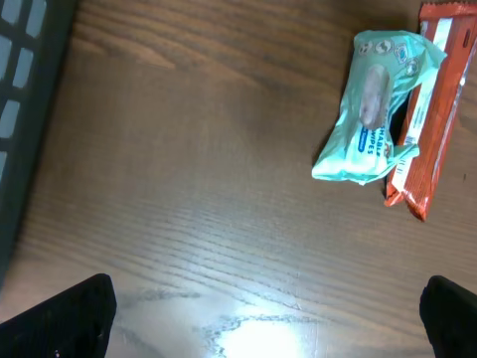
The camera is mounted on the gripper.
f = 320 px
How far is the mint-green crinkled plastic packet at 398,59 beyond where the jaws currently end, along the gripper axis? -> about 0.165 m
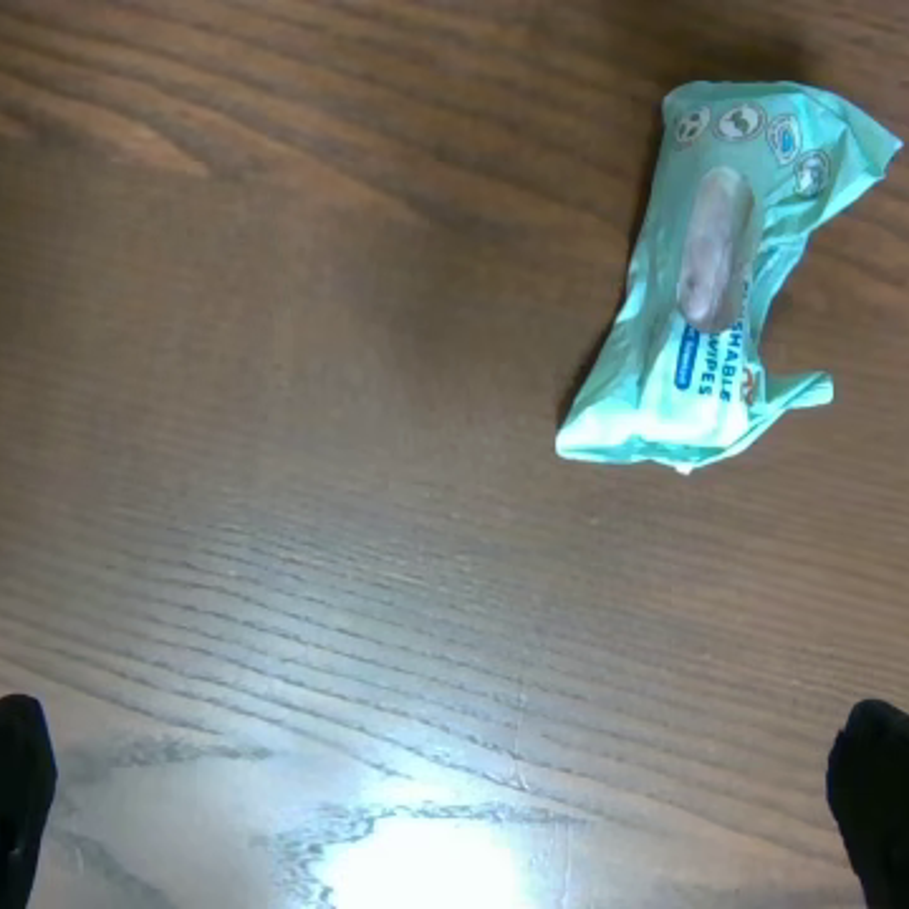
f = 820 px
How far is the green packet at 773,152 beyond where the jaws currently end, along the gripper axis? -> about 0.166 m
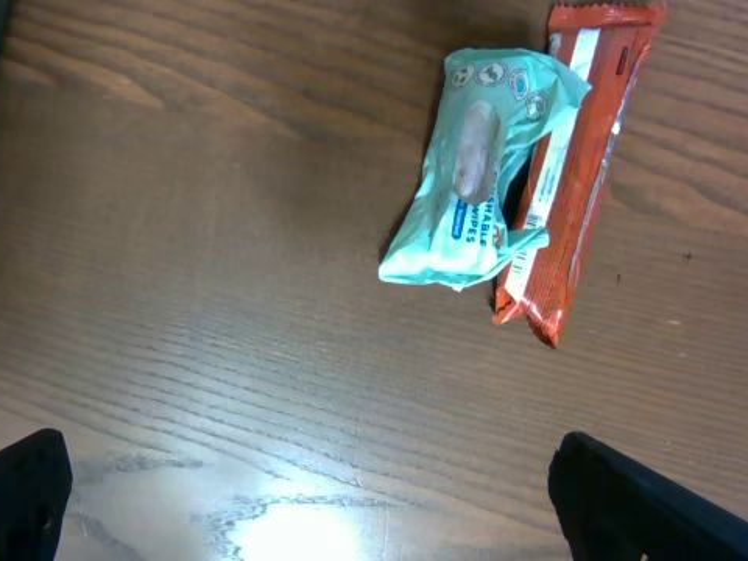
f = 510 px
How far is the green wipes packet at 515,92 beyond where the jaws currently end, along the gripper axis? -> about 0.166 m
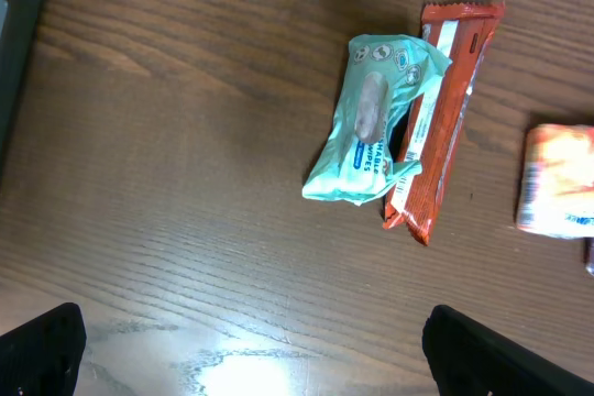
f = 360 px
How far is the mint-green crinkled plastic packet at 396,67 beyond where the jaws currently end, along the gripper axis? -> about 0.164 m
